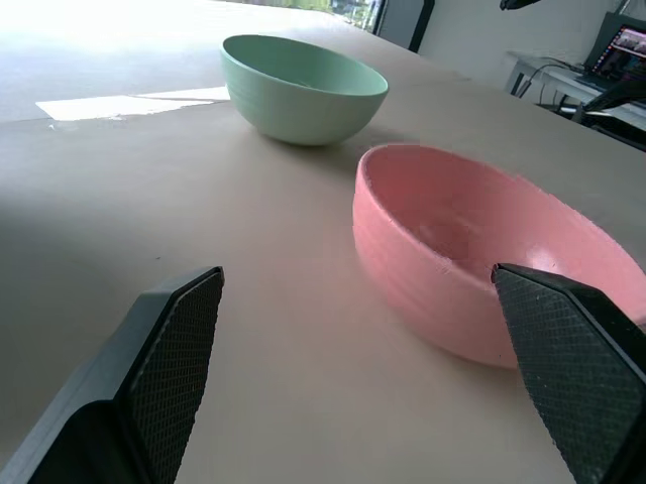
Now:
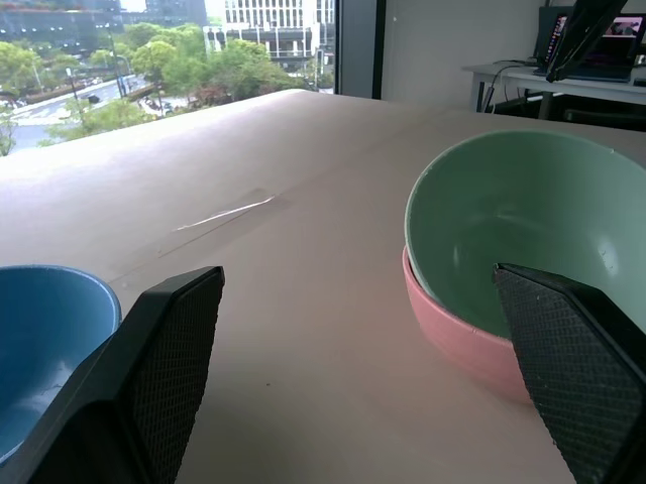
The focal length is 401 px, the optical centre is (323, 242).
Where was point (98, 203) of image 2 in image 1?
[88, 64]
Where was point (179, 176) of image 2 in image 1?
[181, 65]
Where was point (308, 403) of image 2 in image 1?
[223, 294]
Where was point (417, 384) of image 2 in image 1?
[340, 309]
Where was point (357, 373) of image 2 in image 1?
[285, 283]
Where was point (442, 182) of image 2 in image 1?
moved
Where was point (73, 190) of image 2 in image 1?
[66, 44]
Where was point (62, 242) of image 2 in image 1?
[34, 86]
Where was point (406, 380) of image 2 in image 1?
[331, 303]
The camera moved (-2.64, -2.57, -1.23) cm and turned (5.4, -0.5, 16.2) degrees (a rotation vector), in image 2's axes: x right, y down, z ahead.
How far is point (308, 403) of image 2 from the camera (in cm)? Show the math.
Same point in image 1: (223, 294)
Lens distortion: small
Without the rotation = (223, 294) rotated by (-5.4, 0.5, -16.2) degrees = (249, 358)
Parallax in x = 249 - 308 = -59 px
Pixels from centre = 249 - 323 = -74 px
Depth = (focal length * move right - pixels from centre * move ahead) / parallax = (401 * (-2.64) - (-74) * (-1.23)) / (-59) = (-1058.64 - 91.02) / (-59) = -1149.66 / (-59) = 19.5 cm
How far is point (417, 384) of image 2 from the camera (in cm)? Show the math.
Same point in image 1: (340, 309)
Lens distortion: small
Without the rotation = (340, 309) rotated by (-5.4, 0.5, -16.2) degrees = (368, 340)
Parallax in x = 368 - 417 = -49 px
Pixels from centre = 368 - 323 = 45 px
Depth = (focal length * move right - pixels from centre * move ahead) / parallax = (401 * (-2.64) - 45 * (-1.23)) / (-49) = (-1058.64 - (-55.35)) / (-49) = -1003.29 / (-49) = 20.5 cm
